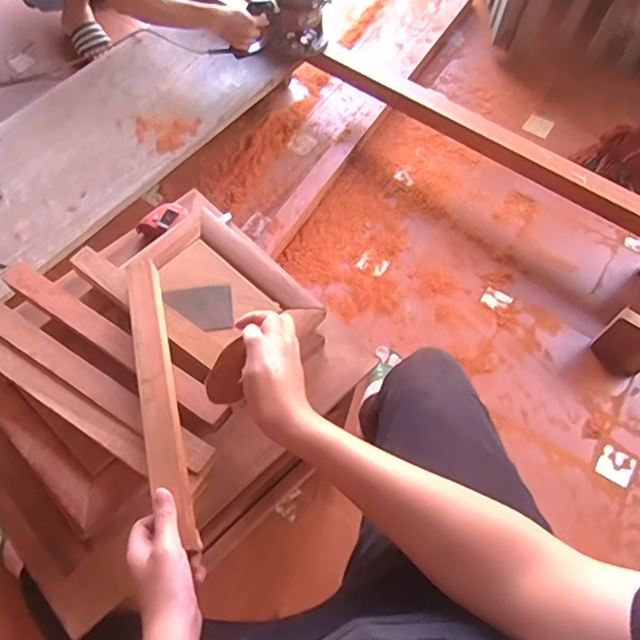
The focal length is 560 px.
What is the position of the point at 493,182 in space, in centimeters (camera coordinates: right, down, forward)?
(46.6, -37.1, 154.7)

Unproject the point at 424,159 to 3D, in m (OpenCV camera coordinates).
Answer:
(0.292, -0.448, 1.599)

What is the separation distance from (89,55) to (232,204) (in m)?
0.742

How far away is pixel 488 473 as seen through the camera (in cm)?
58.8

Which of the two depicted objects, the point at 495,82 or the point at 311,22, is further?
the point at 495,82

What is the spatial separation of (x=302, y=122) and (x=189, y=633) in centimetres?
143.0

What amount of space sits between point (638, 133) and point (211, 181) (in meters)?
1.117

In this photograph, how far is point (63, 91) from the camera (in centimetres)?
150.1

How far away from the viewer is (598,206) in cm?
131.1

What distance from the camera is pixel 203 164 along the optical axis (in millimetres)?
1549

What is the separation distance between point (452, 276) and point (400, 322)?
0.186m

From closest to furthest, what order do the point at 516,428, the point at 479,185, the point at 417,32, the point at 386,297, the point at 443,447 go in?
1. the point at 443,447
2. the point at 516,428
3. the point at 386,297
4. the point at 479,185
5. the point at 417,32

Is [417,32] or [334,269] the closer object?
[334,269]

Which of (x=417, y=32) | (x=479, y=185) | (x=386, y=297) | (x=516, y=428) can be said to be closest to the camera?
(x=516, y=428)

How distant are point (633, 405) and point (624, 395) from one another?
1.11 inches

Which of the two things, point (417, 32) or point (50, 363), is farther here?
point (417, 32)

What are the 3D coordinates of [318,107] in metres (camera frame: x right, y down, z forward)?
(-0.007, -0.631, 1.686)

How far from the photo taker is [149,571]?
1.573 ft

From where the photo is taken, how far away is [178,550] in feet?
1.623

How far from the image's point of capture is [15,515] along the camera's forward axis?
2.081 feet

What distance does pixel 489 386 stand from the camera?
50.01 inches

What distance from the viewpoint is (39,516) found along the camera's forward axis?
25.10 inches

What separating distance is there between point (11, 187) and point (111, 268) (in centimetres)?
85.3
